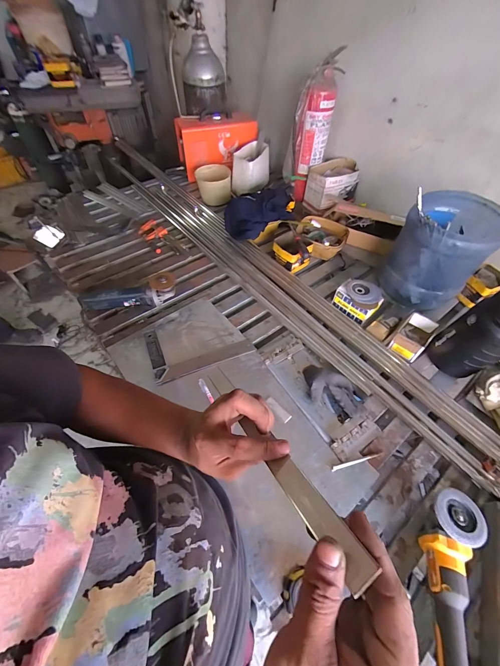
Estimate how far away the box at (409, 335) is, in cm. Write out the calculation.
Endpoints: (426, 316), (398, 355)
Real span ≈ 14.4 cm
Span in the image = √((426 − 398)² + (355 − 316)²) = 48 px
Focal length ≈ 280 px
Distance from the camera = focal length × real span ÷ span in the image = 280 × 14.4 ÷ 48 = 84.0 cm
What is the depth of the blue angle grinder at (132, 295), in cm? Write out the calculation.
Endpoints: (81, 305), (175, 282)
Real span ≈ 31.2 cm
Span in the image = √((175 − 81)² + (305 − 282)²) = 97 px
Distance from the camera = focal length × real span ÷ span in the image = 280 × 31.2 ÷ 97 = 90.1 cm
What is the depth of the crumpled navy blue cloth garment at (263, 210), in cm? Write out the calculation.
Endpoints: (224, 221), (293, 201)
Real span ≈ 28.5 cm
Span in the image = √((293 − 224)² + (221 − 201)²) = 72 px
Distance from the camera = focal length × real span ÷ span in the image = 280 × 28.5 ÷ 72 = 110.8 cm
